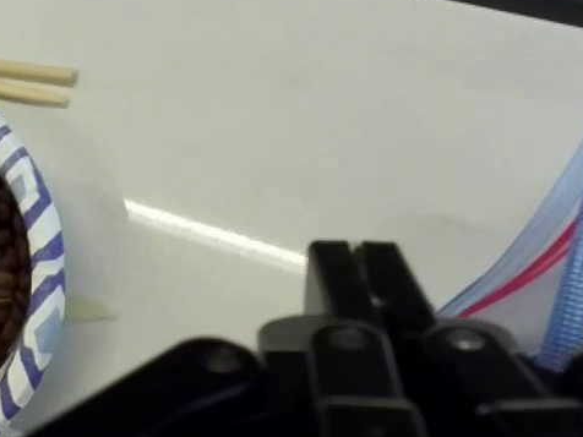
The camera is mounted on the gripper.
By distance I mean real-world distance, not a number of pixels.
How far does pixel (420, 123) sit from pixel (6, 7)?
Roughly 16.9 cm.
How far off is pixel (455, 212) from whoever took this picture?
Maybe 31.9 cm.
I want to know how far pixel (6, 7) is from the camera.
35.0 cm from the camera.
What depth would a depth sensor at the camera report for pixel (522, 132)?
31.4 cm, roughly.
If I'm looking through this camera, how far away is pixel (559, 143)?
It's roughly 31.2 cm from the lens.
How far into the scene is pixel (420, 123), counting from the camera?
That's 32.0 cm.
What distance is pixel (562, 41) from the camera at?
Roughly 31.2 cm from the viewpoint.
